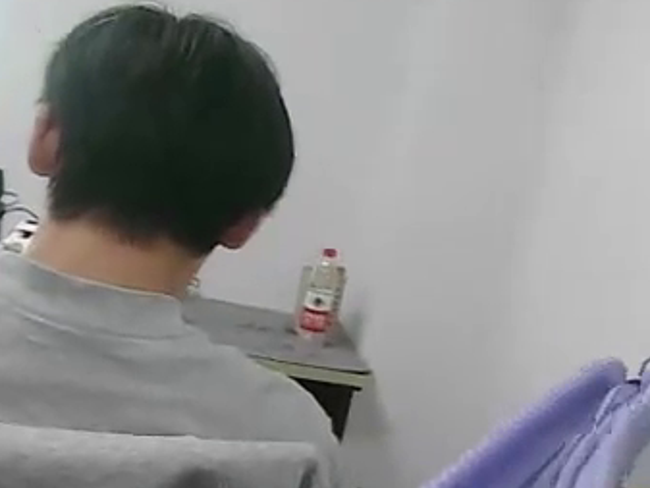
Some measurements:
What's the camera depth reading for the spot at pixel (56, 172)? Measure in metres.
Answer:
0.68 metres
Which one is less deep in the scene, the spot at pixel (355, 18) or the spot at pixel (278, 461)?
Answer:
the spot at pixel (278, 461)
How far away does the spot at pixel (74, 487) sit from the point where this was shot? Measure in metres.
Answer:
0.56 metres
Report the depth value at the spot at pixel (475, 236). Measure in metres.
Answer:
1.94 metres
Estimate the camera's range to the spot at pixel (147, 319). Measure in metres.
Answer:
0.65 metres
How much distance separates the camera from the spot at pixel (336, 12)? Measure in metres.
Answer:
2.08 metres
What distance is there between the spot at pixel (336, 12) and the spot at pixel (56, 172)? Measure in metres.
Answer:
1.50 metres
